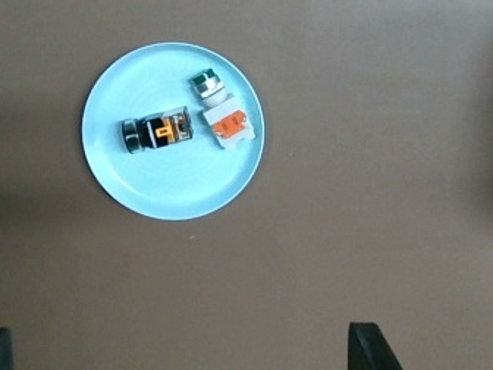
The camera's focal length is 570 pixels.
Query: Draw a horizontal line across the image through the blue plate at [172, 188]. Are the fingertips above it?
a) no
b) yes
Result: a
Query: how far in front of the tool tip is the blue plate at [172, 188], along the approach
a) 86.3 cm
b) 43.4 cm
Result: b
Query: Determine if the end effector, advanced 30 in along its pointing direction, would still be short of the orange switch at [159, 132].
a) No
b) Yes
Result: a
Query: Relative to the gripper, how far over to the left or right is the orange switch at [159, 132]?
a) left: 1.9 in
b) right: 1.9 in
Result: a
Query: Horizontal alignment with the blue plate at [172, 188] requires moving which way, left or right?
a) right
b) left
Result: b
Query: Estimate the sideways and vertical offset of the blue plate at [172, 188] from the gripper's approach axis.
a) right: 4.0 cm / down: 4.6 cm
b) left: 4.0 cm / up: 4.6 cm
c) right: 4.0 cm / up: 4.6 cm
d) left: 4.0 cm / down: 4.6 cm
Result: d
